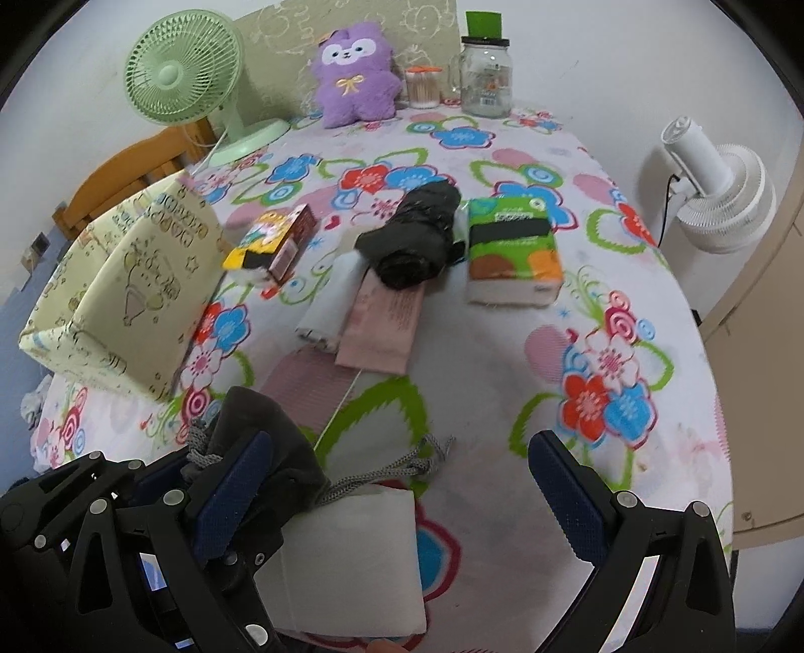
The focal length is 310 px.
The distance from the camera to the pink paper packet @ (383, 318) is 18.1 centimeters.
To fit around the pink paper packet @ (383, 318), the fingers should spread 4.0 centimeters.
The straight-line distance between the pink paper packet @ (383, 318) and the purple plush toy @ (358, 87) is 43.0 centimeters.
